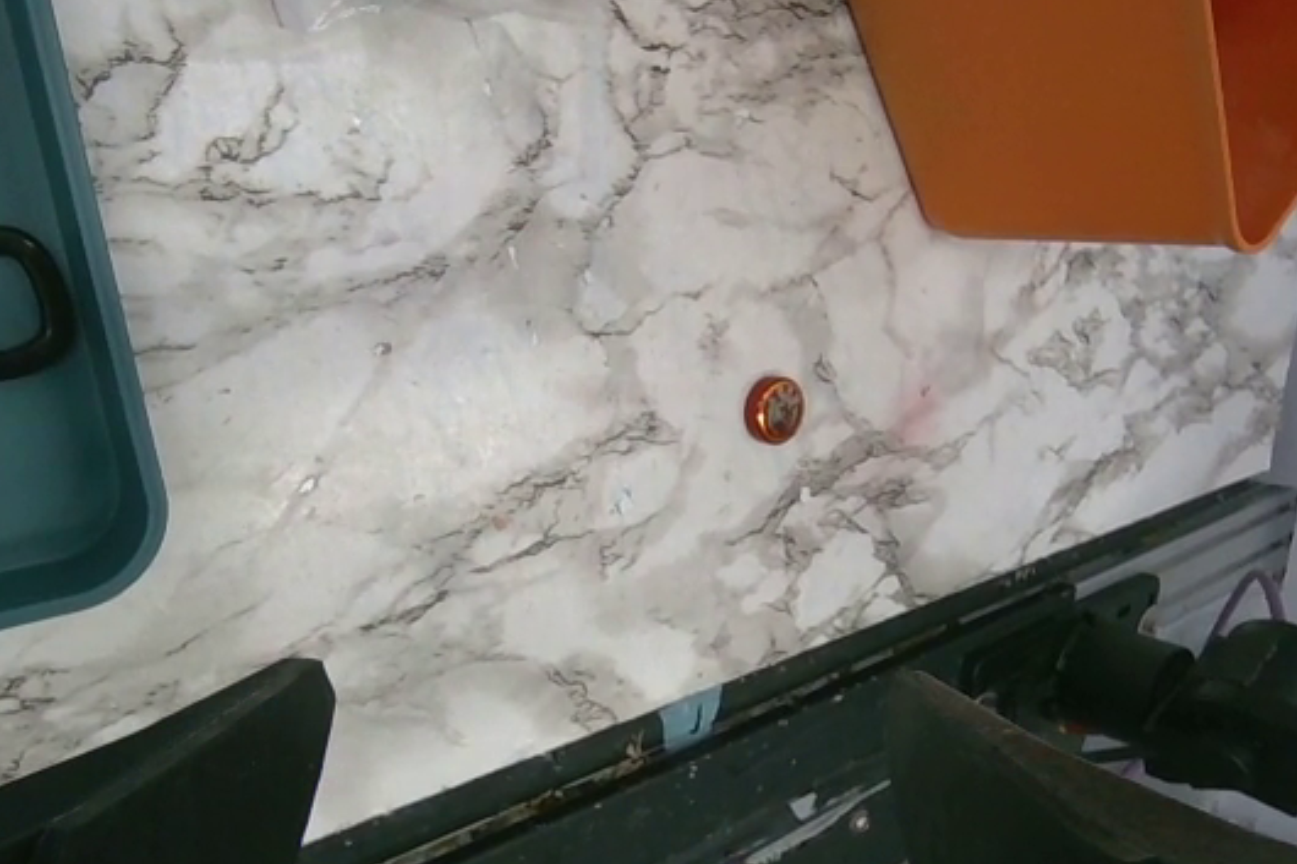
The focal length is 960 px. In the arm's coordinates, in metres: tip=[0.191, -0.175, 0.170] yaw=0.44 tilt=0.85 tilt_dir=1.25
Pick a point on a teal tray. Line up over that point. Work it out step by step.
Teal tray: at (8, 502)
Spot straight below the gripper: (271, 515)
Gap right in the picture: about -0.062 m
Gap up in the picture: about 0.012 m
Picture right, in the arm's axes = (cos(yaw), sin(yaw)) = (cos(0.44), sin(0.44)) = (0.905, 0.426)
Picture up, in the arm's axes = (-sin(yaw), cos(yaw)) = (-0.426, 0.905)
Move = gap right * picture right + gap up * picture up = -0.062 * (0.905, 0.426) + 0.012 * (-0.426, 0.905) = (-0.061, -0.016) m
New position = tip + move = (0.191, -0.175) + (-0.061, -0.016) = (0.130, -0.191) m
Distance to move = sqrt((-0.061)^2 + (-0.016)^2) = 0.063 m
Lined up to begin with (within 0.02 m)? 0.063 >= 0.02, so no
